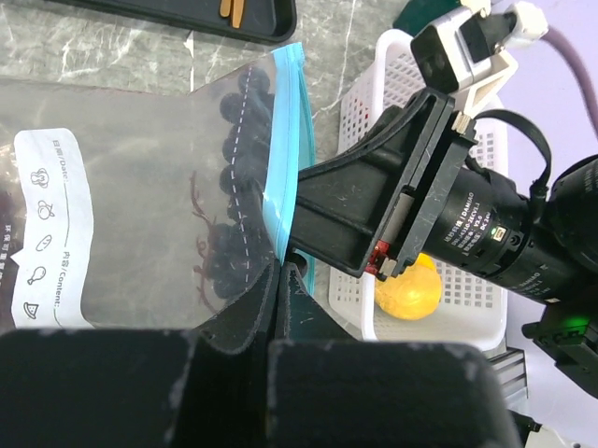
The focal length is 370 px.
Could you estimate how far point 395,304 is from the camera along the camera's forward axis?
1.428 ft

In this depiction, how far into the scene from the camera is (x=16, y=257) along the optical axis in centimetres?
27.3

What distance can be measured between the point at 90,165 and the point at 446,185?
0.928 ft

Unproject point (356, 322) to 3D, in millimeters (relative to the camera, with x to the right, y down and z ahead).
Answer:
(59, 96, 364)

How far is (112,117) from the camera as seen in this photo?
0.323 m

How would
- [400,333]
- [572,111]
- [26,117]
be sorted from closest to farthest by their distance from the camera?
[26,117], [400,333], [572,111]

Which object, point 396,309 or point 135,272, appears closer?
point 135,272

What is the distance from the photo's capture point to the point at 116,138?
32.3 centimetres

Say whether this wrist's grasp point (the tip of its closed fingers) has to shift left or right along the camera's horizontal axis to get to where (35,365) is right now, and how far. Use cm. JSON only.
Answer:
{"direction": "left", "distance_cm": 1.7}

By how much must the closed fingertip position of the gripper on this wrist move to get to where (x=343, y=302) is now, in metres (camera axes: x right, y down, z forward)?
(0.056, 0.066, 0.253)

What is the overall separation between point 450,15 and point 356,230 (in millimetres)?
124

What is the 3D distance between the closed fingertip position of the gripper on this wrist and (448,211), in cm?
9.9

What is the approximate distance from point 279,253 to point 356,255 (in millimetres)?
47

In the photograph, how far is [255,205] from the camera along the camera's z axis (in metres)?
0.184

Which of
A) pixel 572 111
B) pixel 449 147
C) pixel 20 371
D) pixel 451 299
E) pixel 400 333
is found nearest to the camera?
pixel 20 371

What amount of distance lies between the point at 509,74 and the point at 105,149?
0.307 m

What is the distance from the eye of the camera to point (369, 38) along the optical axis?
52.0 centimetres

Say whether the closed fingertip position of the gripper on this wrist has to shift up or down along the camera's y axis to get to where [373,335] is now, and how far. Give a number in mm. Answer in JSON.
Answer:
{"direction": "down", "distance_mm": 83}

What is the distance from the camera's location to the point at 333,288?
431 millimetres

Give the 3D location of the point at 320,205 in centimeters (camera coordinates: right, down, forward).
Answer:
(1.2, -1.1, 19.3)

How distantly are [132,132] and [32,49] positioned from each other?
9.4 cm

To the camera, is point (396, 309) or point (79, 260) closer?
point (79, 260)

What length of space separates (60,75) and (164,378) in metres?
0.358

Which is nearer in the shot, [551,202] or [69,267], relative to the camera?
[551,202]

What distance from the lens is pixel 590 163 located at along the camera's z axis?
17.3 centimetres

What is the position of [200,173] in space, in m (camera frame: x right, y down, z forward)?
(-0.096, -0.053, 0.363)

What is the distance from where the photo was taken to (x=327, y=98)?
46.8 centimetres
